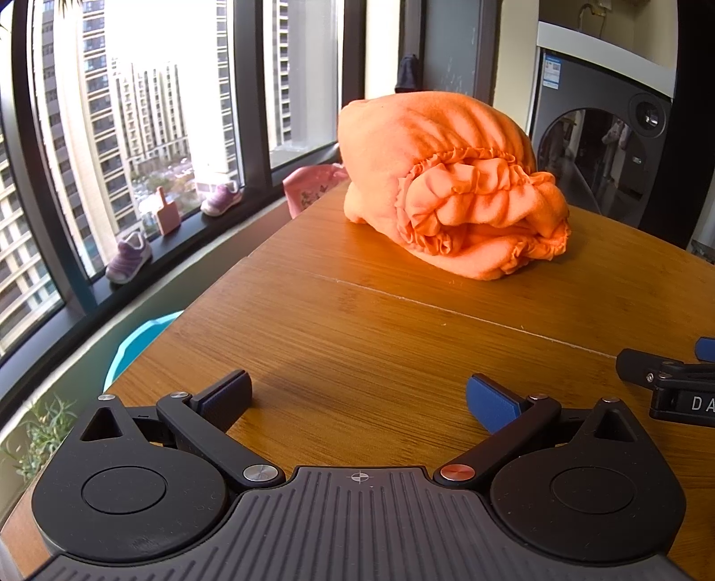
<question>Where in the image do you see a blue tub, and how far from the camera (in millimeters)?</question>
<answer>(134, 344), 596 millimetres</answer>
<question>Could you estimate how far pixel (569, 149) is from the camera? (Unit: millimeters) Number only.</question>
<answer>1054</answer>
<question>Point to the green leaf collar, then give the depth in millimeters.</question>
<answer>Green leaf collar not found</answer>
